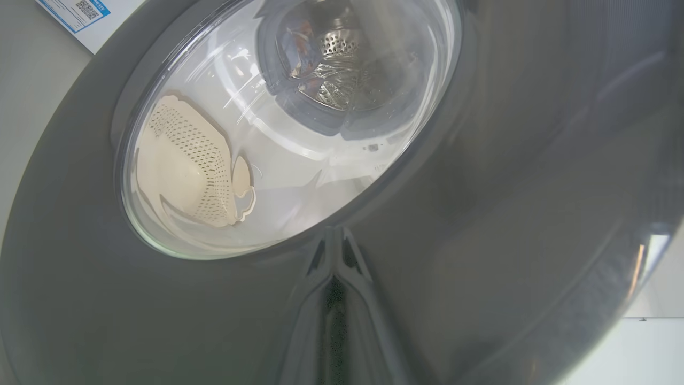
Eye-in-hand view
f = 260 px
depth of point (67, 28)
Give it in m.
0.423 m

